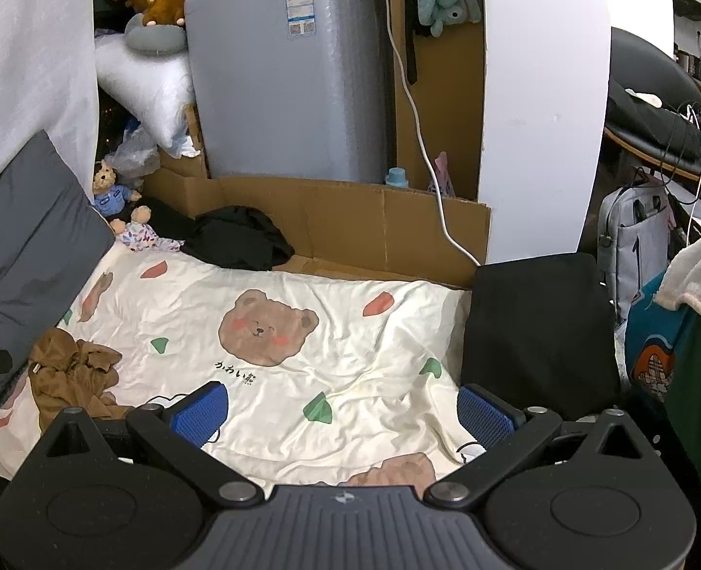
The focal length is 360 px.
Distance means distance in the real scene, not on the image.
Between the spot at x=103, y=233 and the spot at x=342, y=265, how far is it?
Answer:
The distance is about 67.9 cm.
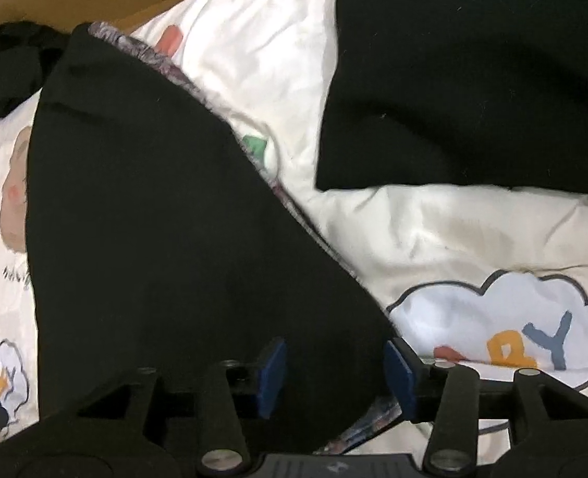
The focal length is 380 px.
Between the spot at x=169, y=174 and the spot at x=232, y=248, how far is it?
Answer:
The distance is about 9.5 cm.
